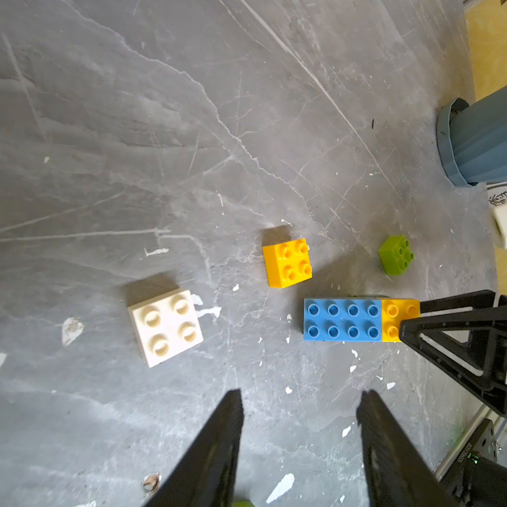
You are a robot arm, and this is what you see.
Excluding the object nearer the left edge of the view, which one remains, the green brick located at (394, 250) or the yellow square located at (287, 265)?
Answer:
The green brick
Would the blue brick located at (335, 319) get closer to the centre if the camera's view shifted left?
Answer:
No
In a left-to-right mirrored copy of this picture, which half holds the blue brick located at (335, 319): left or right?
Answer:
Left
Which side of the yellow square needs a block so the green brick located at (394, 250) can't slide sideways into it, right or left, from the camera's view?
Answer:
Right
